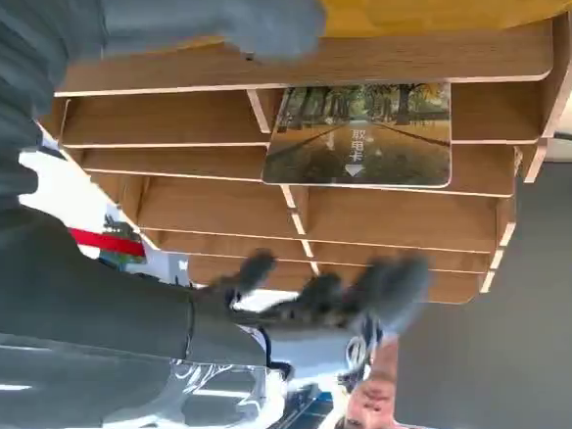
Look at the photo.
the spot at (214, 136) z distance from camera (cm):
17
the spot at (438, 393) distance to camera (cm):
29
line length the spot at (438, 393) to the spot at (483, 224) (cm):
15
camera range to the spot at (483, 224) (cm):
20
